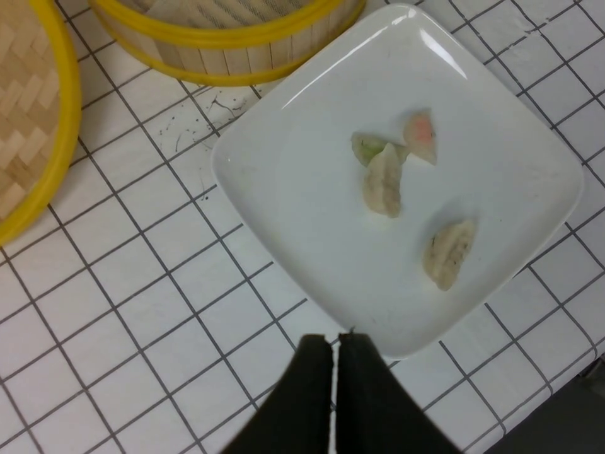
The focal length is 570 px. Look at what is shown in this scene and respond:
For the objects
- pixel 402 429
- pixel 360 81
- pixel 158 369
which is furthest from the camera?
pixel 360 81

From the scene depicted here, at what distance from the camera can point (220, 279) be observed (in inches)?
17.51

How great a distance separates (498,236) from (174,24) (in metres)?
0.308

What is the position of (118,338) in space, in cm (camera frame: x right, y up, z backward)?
(-13.8, -8.4, -43.4)

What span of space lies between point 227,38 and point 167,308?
206mm

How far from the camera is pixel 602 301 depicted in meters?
0.442

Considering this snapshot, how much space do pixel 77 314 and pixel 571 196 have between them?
39.2 cm

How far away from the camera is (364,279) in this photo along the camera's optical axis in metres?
0.439

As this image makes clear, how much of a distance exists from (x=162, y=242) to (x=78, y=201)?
0.249ft

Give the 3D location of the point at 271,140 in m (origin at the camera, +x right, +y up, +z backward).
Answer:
(-0.025, 0.070, -0.463)

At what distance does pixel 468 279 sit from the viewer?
440 millimetres

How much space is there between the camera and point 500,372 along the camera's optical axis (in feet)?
1.406

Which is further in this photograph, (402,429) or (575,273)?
(575,273)

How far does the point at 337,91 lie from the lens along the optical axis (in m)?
0.475

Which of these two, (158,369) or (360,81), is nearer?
(158,369)

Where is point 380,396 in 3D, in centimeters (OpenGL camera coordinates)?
(1.2, -2.6, -8.7)

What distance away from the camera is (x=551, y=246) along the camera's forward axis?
1.486ft

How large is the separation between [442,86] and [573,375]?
0.254 m

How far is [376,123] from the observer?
47.0 centimetres

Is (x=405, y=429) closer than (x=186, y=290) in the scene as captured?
Yes

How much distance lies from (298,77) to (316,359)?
1.288ft

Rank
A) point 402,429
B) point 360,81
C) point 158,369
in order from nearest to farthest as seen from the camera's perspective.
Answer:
point 402,429 < point 158,369 < point 360,81

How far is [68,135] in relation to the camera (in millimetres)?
428
